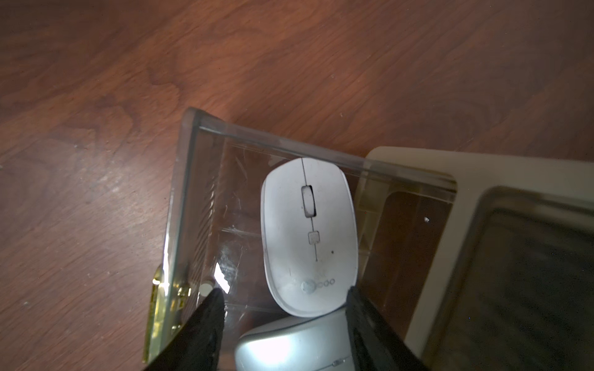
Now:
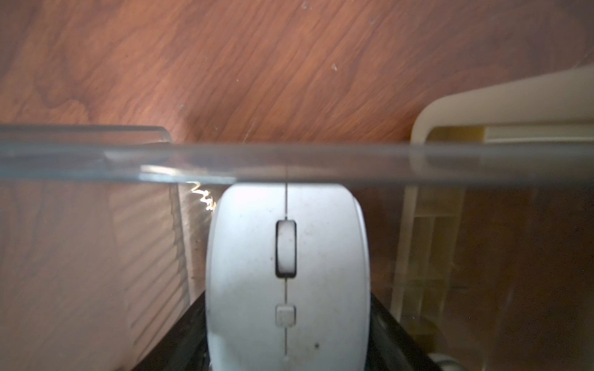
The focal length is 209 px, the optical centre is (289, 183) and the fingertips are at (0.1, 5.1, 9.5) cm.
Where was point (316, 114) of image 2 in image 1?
[325, 139]
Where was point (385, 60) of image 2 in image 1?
[368, 119]
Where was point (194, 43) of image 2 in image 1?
[265, 75]
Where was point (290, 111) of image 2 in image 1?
[310, 132]
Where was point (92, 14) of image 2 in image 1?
[205, 36]
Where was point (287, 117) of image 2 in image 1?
[308, 135]
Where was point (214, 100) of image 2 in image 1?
[267, 113]
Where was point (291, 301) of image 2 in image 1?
[315, 229]
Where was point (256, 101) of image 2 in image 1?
[292, 121]
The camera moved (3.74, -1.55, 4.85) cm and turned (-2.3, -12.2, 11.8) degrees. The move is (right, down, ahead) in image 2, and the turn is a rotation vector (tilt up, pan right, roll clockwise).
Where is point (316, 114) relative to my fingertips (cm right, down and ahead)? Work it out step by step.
Match in image 1: (325, 139)
Lens distortion: small
Corrected for the turn = (325, 139) rotated by (2.3, 12.2, -11.8) degrees = (362, 116)
Disparity in x = 362 - 316 = 46 px
Pixels from centre = 362 - 289 = 73 px
Depth = (focal length · move right - pixels from centre · move ahead) / disparity = (209 · 3.74 - 73 · 4.85) / 46 = (781.66 - 354.05) / 46 = 427.61 / 46 = 9.3 cm
Right of the camera ≈ 1.2 cm
Down from the camera ≈ -2.9 cm
From the fingertips = (right, down, depth) - fingertips = (1.2, -2.9, 9.3) - (0.1, 5.1, 9.5) = (1.1, -8.0, -0.2) cm
Would the fingertips close on that exact spot? no
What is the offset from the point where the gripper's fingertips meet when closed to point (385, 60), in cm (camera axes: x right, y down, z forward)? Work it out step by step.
Match in image 1: (368, 119)
Lens distortion: small
Corrected for the turn = (368, 119) rotated by (2.3, 12.2, -11.8) degrees = (407, 81)
Disparity in x = 407 - 385 = 22 px
Pixels from centre = 407 - 289 = 118 px
Depth = (focal length · move right - pixels from centre · move ahead) / disparity = (209 · 3.74 - 118 · 4.85) / 22 = (781.66 - 572.3) / 22 = 209.36 / 22 = 9.5 cm
Right of the camera ≈ 4.4 cm
Down from the camera ≈ -5.3 cm
From the fingertips = (right, down, depth) - fingertips = (4.4, -5.3, 9.5) - (0.1, 5.1, 9.5) = (4.3, -10.4, 0.0) cm
Would the fingertips close on that exact spot? no
